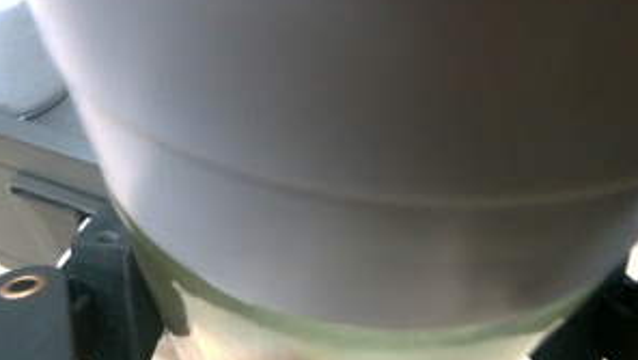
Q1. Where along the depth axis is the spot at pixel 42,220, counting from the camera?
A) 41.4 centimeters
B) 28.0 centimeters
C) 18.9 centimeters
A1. C

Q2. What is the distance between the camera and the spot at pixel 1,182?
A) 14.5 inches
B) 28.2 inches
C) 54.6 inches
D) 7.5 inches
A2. D

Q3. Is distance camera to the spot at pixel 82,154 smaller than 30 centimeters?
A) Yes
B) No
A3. A

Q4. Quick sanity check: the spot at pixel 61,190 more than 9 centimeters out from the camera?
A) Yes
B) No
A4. A

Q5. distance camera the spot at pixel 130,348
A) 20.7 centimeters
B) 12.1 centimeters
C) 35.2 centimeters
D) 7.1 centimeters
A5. D

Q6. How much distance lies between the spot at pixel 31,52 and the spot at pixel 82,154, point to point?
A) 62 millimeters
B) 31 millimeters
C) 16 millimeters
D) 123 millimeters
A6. A

